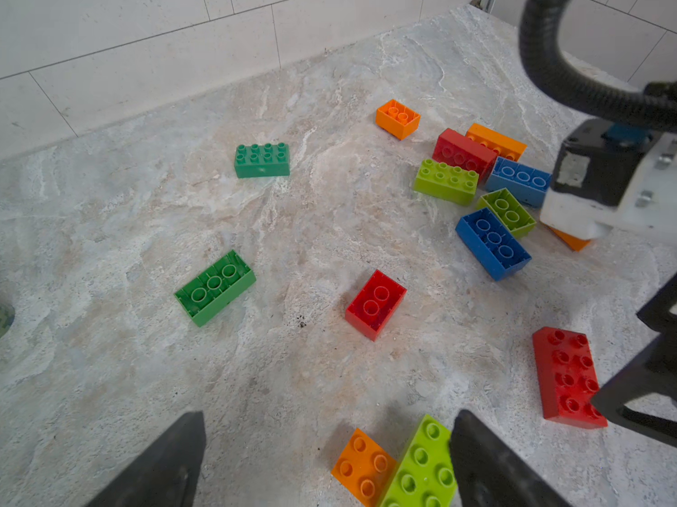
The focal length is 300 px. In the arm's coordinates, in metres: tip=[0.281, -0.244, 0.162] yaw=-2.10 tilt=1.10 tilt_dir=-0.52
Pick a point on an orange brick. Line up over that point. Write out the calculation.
Orange brick: pixel (360, 465)
Where the gripper would land: (332, 456)
Error right in the image: about 0.018 m
Error up in the image: about -0.006 m
Image right, in the arm's axes = (cos(yaw), sin(yaw)) = (cos(-2.10), sin(-2.10)) = (-0.505, -0.863)
Image up, in the arm's axes = (-sin(yaw), cos(yaw)) = (0.863, -0.505)
Move = error right * image right + error up * image up = 0.018 * (-0.505, -0.863) + (-0.006) * (0.863, -0.505) = (-0.014, -0.013) m
Target = tip + move = (0.281, -0.244) + (-0.014, -0.013) = (0.267, -0.257) m
Distance to move = sqrt((-0.014)^2 + (-0.013)^2) = 0.019 m
Lined up before the move (within 0.02 m)? 0.019 < 0.02, so yes
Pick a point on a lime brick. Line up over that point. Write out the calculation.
Lime brick: pixel (419, 466)
Where the gripper would land: (332, 456)
Error right in the image: about 0.053 m
Error up in the image: about -0.007 m
Image right, in the arm's axes = (cos(yaw), sin(yaw)) = (cos(-2.10), sin(-2.10)) = (-0.505, -0.863)
Image up, in the arm's axes = (-sin(yaw), cos(yaw)) = (0.863, -0.505)
Move = error right * image right + error up * image up = 0.053 * (-0.505, -0.863) + (-0.007) * (0.863, -0.505) = (-0.033, -0.042) m
Target = tip + move = (0.281, -0.244) + (-0.033, -0.042) = (0.248, -0.286) m
Distance to move = sqrt((-0.033)^2 + (-0.042)^2) = 0.053 m
Lined up before the move (within 0.02 m)? 0.053 >= 0.02, so no
